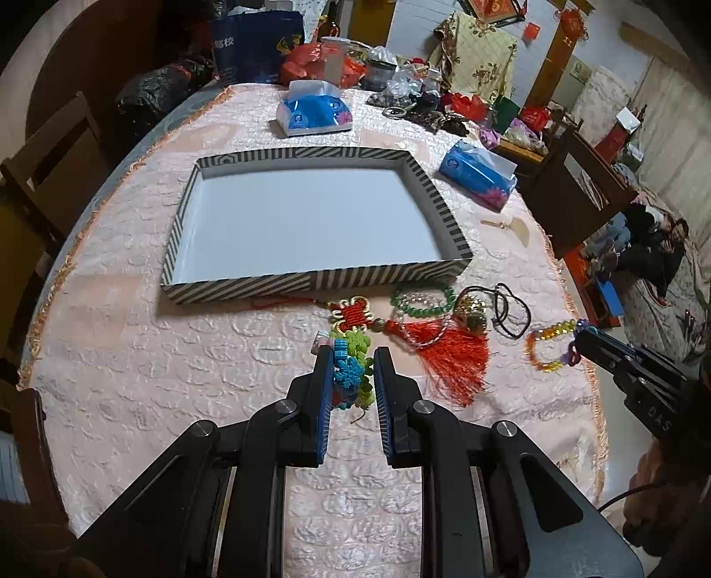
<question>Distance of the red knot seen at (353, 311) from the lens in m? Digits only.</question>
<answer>0.266</answer>
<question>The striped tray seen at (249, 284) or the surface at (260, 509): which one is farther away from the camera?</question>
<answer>striped tray seen at (249, 284)</answer>
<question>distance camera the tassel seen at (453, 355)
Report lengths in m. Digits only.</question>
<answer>0.260</answer>
